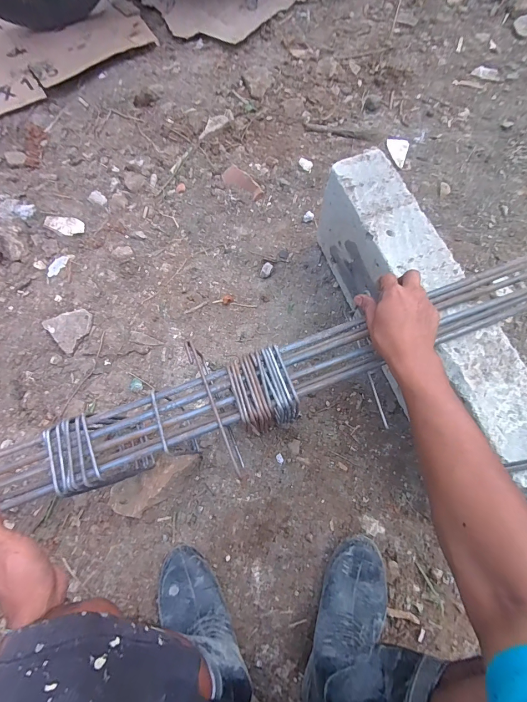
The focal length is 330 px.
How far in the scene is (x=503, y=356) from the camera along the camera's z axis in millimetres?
446

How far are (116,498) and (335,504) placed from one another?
1.299ft

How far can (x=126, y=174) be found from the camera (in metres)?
0.841

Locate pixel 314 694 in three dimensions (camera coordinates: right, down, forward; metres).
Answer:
(0.071, 0.482, 0.459)

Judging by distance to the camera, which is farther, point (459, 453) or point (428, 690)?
point (428, 690)

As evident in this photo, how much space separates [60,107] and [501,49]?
1.339 m

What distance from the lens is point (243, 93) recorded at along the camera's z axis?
0.949 m

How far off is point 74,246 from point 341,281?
0.627 meters

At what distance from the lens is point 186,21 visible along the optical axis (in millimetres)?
1040

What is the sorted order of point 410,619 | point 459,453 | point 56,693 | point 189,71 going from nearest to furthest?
point 56,693 < point 459,453 < point 410,619 < point 189,71

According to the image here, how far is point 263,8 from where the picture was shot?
1045 millimetres

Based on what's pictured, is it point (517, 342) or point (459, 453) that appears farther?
point (517, 342)

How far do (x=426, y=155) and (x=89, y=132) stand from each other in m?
0.922

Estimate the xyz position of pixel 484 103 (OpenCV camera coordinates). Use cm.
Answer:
(62.2, -69.9, 92.4)

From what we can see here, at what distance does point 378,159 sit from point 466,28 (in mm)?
932

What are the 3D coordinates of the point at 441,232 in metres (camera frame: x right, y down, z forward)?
(0.427, -0.285, 0.784)

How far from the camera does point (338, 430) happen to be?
2.072 feet

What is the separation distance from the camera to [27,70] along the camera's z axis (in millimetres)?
965

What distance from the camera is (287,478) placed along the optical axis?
60.4 centimetres

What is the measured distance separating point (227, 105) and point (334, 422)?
3.036 feet

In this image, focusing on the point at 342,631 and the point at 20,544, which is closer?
the point at 20,544

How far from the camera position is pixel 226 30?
101.0cm

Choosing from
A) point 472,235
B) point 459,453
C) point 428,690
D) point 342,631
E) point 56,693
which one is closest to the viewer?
point 56,693
